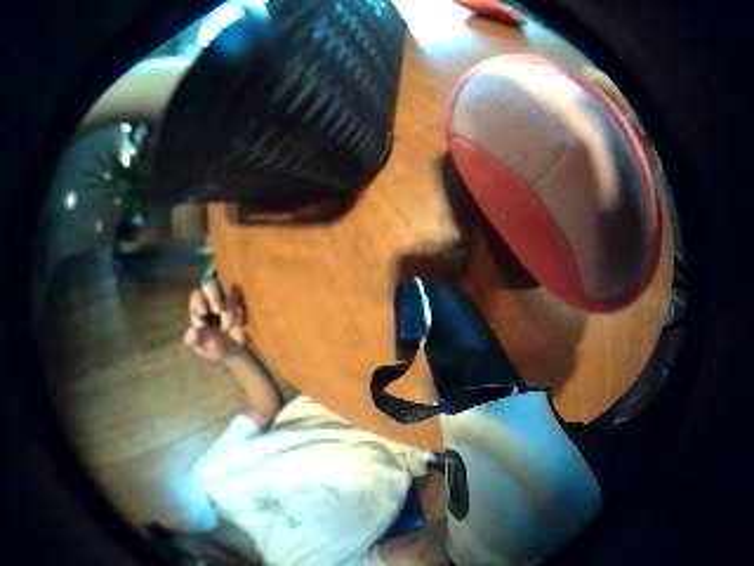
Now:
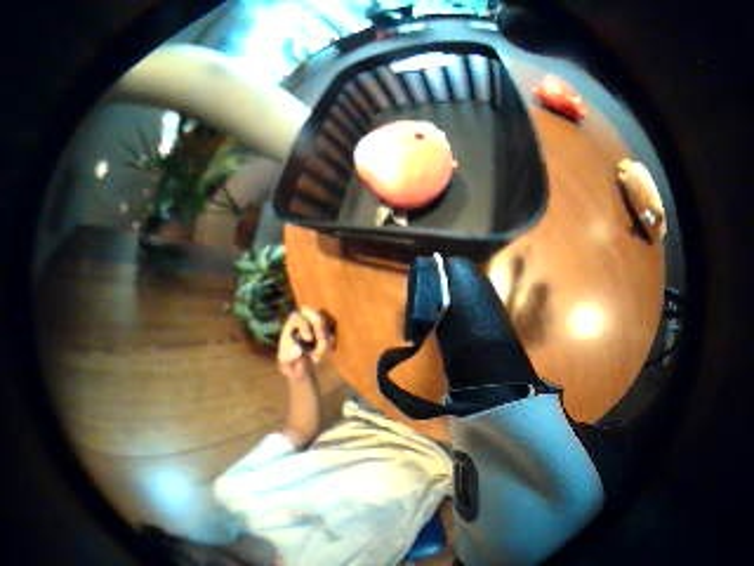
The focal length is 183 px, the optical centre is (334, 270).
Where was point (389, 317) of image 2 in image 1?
[283, 286]
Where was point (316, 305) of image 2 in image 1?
[230, 277]
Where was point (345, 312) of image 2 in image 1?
[249, 281]
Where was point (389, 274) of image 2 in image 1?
[277, 233]
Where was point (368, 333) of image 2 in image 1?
[271, 308]
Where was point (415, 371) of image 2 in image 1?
[319, 354]
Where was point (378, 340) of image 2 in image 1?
[279, 316]
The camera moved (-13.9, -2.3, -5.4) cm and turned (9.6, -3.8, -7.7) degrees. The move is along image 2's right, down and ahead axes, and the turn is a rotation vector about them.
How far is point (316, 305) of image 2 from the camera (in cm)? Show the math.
In image 1: (230, 277)
Lens distortion: too large to triangulate
Depth by eye ≈ 37.8 cm
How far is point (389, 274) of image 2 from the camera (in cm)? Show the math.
In image 1: (277, 233)
Lens distortion: small
Without the rotation = (277, 233) rotated by (-9.6, 3.8, 7.7) degrees = (294, 258)
Parallax in x = 294 − 389 = -95 px
Pixels from centre = 294 − 334 = -40 px
Depth = (focal length × move right − pixels from centre × move ahead) / parallax = (183 × (-13.9) − (-40) × (-5.4)) / (-95) = (-2543.7 − 216) / (-95) = -2759.7 / (-95) = 29.0 cm
